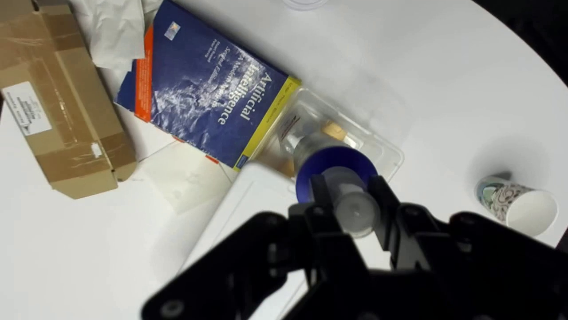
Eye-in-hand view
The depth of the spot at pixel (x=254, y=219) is 5 inches.
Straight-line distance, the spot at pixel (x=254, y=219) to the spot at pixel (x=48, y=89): 21 inches.
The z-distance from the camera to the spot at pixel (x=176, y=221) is 25 inches.
